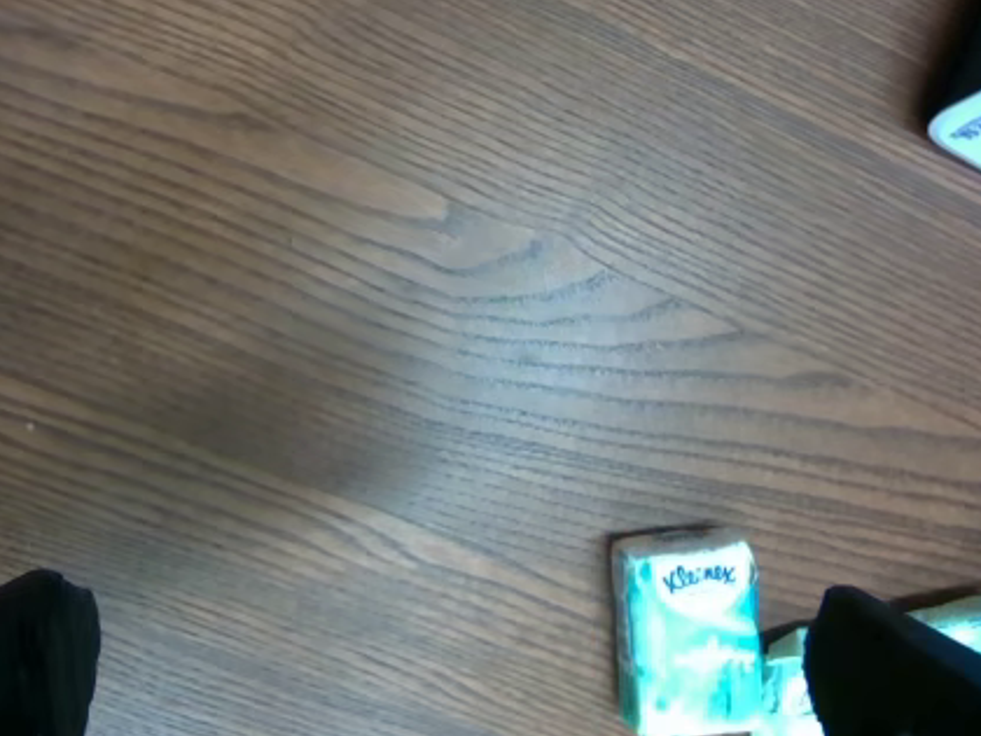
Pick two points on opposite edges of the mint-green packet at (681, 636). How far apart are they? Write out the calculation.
True size ≈ 5.2 cm
Edges: (616, 640), (756, 633)
Size in pixels = √((756 - 616)² + (640 - 633)²) = 140 px
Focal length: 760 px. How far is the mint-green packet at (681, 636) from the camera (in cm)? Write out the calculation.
Depth = focal length × true size / size in pixels = 760 × 5.2 / 140 = 28.2 cm
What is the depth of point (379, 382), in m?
0.29
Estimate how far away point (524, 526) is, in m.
0.30
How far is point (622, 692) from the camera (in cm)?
30.2
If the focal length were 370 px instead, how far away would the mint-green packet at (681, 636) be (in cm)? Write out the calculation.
Depth = focal length × true size / size in pixels = 370 × 5.2 / 140 = 13.7 cm
